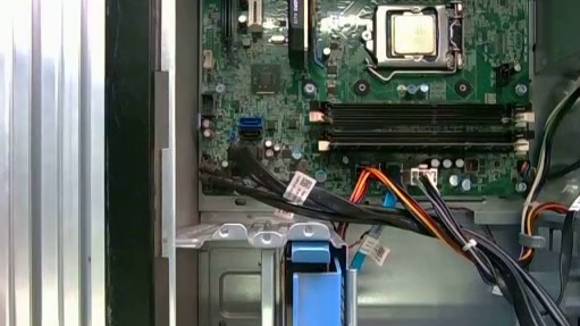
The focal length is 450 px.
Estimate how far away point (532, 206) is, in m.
0.316
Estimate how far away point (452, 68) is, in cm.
32.9
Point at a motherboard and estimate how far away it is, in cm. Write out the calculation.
Position in the image: (366, 40)
Endpoints: (201, 57), (528, 57)
Span in the image = 528 - 201 = 327 px
Real span ~ 24.3 cm
Distance from the camera = focal length * real span / span in the image = 450 * 24.3 / 327 = 33.4 cm
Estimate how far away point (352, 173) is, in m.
0.332
